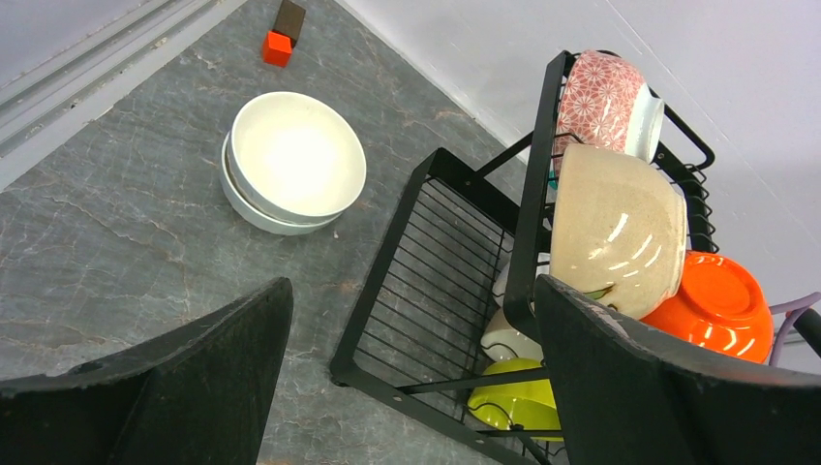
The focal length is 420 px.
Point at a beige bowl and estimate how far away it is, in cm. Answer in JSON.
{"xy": [620, 228], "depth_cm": 21.4}
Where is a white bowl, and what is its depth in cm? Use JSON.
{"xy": [294, 147], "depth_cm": 35.2}
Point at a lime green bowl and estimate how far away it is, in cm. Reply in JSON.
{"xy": [520, 402], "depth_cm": 41.1}
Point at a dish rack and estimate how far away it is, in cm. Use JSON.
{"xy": [411, 358], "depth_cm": 44.3}
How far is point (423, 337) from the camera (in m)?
0.462
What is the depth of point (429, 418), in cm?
38.6
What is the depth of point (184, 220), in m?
0.367
